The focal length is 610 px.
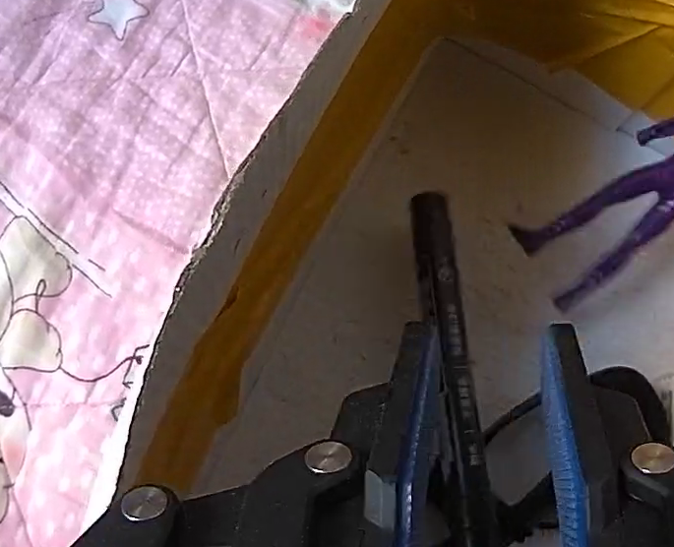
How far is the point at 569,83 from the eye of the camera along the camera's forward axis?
229 millimetres

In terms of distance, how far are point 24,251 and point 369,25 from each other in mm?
156

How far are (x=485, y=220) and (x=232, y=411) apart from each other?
117 millimetres

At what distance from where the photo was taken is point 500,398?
0.21 metres

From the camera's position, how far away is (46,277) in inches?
8.03

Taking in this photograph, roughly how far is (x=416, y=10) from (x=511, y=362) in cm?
12.7

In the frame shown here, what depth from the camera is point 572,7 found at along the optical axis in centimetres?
19.5

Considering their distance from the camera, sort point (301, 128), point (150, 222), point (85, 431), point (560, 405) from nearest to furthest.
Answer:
1. point (560, 405)
2. point (301, 128)
3. point (85, 431)
4. point (150, 222)

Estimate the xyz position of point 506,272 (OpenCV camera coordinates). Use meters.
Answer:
(0.063, 0.000, 0.222)

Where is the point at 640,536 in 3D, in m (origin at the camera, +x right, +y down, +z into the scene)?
(0.036, 0.035, 0.066)

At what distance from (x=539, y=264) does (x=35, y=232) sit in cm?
19.1

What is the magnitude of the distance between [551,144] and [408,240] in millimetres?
74

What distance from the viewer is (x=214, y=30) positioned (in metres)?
0.24

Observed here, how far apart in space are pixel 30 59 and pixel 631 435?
251mm

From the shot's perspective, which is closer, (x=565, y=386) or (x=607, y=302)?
(x=565, y=386)

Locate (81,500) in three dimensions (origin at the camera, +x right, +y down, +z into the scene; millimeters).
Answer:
(-91, 79, 187)

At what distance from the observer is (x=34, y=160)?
0.21m

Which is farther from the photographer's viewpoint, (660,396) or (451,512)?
(660,396)

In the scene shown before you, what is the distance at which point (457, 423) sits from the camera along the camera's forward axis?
7.03 inches

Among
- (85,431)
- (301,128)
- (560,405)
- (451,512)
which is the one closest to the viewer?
(560,405)

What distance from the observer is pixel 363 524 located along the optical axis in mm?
74

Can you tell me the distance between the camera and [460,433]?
0.18m

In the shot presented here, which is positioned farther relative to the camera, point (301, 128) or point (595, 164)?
point (595, 164)
